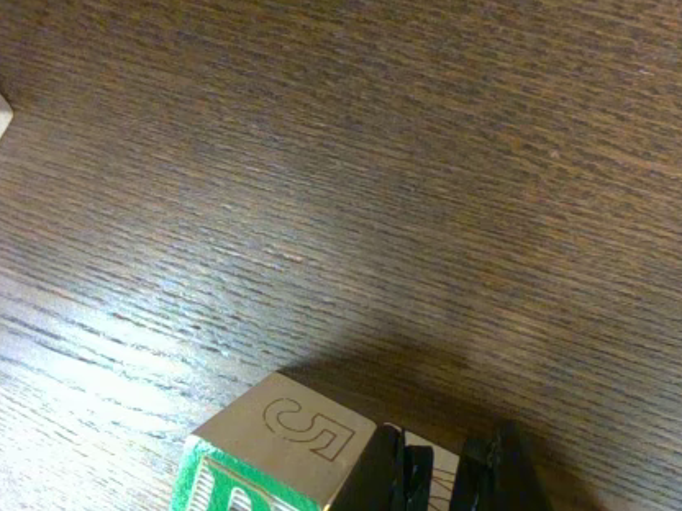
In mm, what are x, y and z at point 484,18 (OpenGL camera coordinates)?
(27, 45, -98)

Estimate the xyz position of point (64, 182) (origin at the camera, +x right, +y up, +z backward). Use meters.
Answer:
(-0.072, 0.019, -0.150)

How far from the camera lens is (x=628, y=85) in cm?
9.0

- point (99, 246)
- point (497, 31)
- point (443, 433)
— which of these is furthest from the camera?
point (99, 246)

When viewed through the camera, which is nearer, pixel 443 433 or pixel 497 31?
pixel 497 31

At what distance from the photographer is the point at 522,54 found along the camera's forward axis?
0.097 meters

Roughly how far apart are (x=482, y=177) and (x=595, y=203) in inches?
0.88

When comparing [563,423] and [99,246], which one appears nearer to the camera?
[563,423]

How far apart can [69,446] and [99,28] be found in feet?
0.393

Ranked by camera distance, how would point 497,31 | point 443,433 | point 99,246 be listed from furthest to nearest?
1. point 99,246
2. point 443,433
3. point 497,31

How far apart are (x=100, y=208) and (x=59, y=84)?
3.2cm

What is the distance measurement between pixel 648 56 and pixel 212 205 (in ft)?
0.322

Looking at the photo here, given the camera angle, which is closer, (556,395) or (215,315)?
(556,395)

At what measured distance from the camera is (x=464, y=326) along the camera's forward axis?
4.40 inches

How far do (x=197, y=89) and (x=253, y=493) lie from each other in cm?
8.9

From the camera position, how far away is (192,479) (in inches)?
4.36

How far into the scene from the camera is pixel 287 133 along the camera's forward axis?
0.395 ft

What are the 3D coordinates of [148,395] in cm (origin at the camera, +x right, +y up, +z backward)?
(-5.2, -3.9, -15.3)

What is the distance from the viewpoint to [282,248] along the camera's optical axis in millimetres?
126

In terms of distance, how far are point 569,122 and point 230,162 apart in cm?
7.5

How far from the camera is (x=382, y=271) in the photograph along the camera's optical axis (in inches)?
4.61

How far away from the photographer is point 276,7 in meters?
0.116

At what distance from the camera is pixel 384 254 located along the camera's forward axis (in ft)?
0.381
